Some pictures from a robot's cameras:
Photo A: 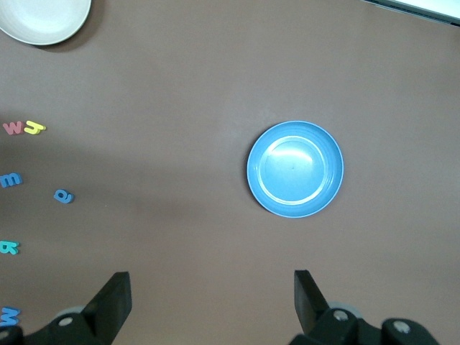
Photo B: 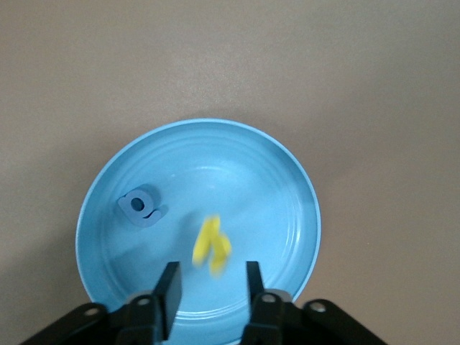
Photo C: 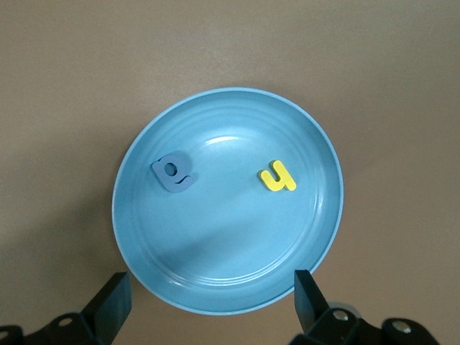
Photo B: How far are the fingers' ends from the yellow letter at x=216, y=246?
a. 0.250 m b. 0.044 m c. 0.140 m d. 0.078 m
d.
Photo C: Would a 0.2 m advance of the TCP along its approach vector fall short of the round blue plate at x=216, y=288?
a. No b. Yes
a.
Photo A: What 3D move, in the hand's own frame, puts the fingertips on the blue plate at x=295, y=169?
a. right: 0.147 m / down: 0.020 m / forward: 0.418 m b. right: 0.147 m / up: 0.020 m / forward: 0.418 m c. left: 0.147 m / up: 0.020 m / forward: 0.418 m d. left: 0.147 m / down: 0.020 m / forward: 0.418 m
b.
